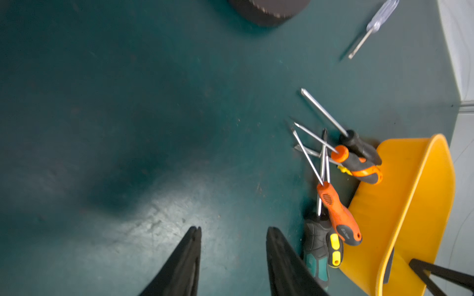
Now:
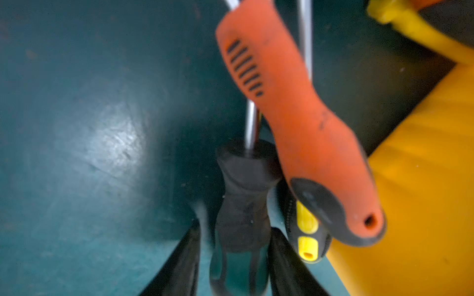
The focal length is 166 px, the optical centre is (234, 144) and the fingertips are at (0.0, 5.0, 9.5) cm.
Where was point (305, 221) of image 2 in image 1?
[335, 246]
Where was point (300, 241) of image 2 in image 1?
[333, 254]
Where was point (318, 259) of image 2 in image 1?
[340, 263]
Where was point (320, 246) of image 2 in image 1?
[341, 255]
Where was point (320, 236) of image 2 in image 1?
[341, 250]
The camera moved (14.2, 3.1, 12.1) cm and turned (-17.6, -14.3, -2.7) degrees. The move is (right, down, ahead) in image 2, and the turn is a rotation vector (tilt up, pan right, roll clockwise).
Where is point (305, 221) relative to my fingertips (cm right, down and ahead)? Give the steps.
Match in image 1: (335, 246)
Lens distortion: small, but non-square pixels can throw off triangulation
Depth by eye ≈ 8.1 cm
Right of the camera ≈ 3.4 cm
Down from the camera ≈ 3.6 cm
Offset = (right, down, depth) − fingertips = (3.4, 3.6, 8.1) − (0.0, 5.0, 9.5) = (3.4, -1.4, -1.4) cm
Would closing now pinch that exact spot? no
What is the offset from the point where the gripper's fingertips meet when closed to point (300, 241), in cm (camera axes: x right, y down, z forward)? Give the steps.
Match in image 1: (333, 254)
Lens distortion: small
Without the rotation = (333, 254) rotated by (17.6, 14.3, 2.7) degrees = (373, 209)
Parallax in x = 373 − 300 = 73 px
Pixels from centre = 373 − 234 = 139 px
Depth = (focal length × move right − pixels from centre × move ahead) ÷ parallax = (166 × 14.2 − 139 × 12.1) ÷ 73 = (2357.2 − 1681.9) ÷ 73 = 675.3 ÷ 73 = 9.3 cm
Right of the camera ≈ 3.7 cm
Down from the camera ≈ 5.1 cm
Offset = (right, down, depth) − fingertips = (3.7, 5.1, 9.3) − (0.0, 5.0, 9.5) = (3.7, 0.1, -0.2) cm
Would closing now pinch that exact spot? maybe
